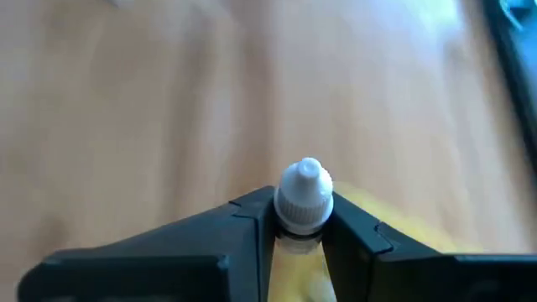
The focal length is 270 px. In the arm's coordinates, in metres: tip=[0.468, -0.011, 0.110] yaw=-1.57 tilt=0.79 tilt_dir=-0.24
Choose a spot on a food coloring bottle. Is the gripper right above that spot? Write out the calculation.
Food coloring bottle: at (305, 195)
Spot straight below the gripper: (299, 198)
Error right in the image ≈ -0.008 m, after correcting for the viewing angle (in raw pixels, the point is right of the landing spot)
Error up in the image ≈ -0.006 m
Image right, in the arm's axes = (cos(yaw), sin(yaw)) = (cos(-1.57), sin(-1.57)) = (0.001, -1.000)
Image up, in the arm's axes = (-sin(yaw), cos(yaw)) = (1.000, 0.001)
Move = error right × image right + error up × image up = -0.008 × (0.001, -1.000) + (-0.006) × (1.000, 0.001) = (-0.006, 0.008) m
New position = tip + move = (0.468, -0.011) + (-0.006, 0.008) = (0.462, -0.003) m
Length of the move = √((-0.006)² + 0.008²) = 0.010 m
Lined up (within 0.02 m)? 0.010 < 0.02, so yes
